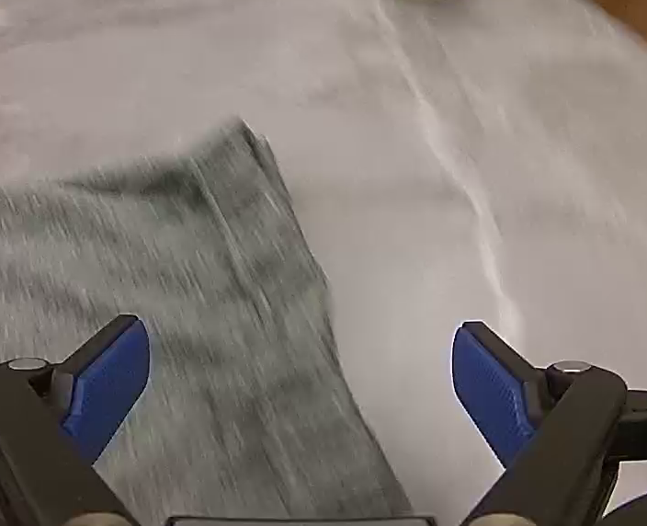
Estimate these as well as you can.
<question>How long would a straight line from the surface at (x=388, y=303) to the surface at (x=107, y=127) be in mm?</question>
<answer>160 mm</answer>
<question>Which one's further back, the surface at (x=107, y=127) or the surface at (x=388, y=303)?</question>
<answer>the surface at (x=107, y=127)</answer>
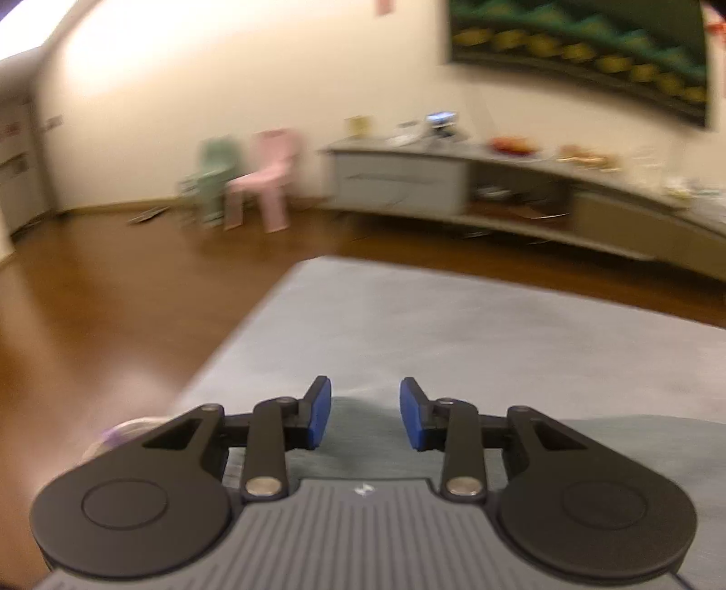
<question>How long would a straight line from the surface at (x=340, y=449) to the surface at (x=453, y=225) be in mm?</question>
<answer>1564 mm</answer>
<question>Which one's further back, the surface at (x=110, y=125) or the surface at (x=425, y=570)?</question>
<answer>the surface at (x=110, y=125)</answer>
